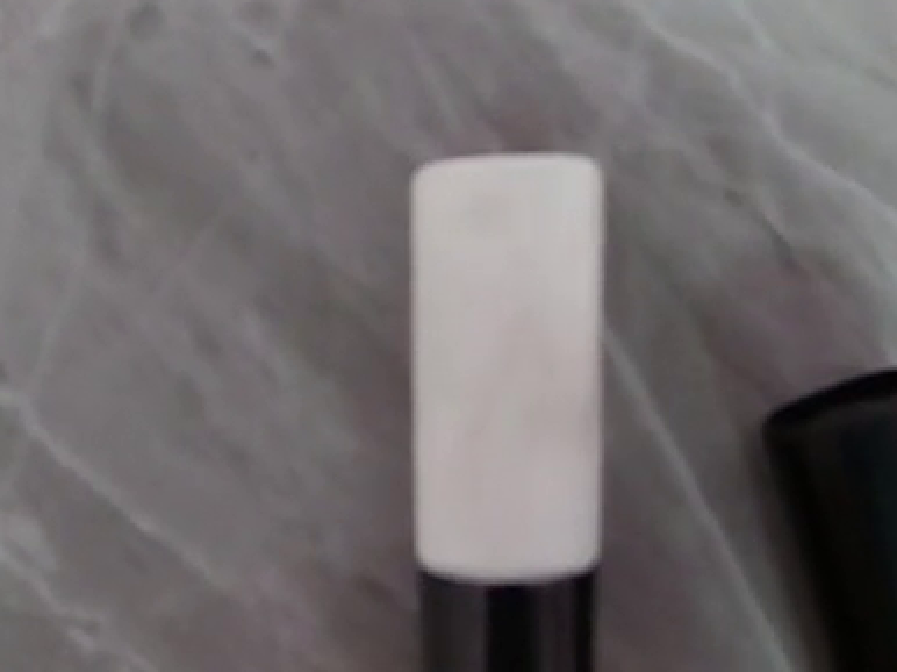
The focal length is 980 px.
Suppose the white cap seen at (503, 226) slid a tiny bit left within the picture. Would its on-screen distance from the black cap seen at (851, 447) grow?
Yes.
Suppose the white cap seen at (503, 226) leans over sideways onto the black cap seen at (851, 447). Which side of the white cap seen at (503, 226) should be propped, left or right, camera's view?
Right.
